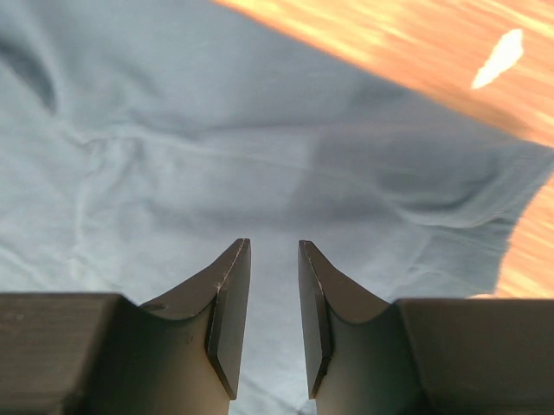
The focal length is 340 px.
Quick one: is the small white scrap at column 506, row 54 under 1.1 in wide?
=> Yes.
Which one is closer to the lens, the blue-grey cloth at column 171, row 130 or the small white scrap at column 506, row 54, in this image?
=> small white scrap
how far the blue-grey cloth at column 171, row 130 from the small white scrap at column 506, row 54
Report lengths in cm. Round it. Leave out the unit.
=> 19
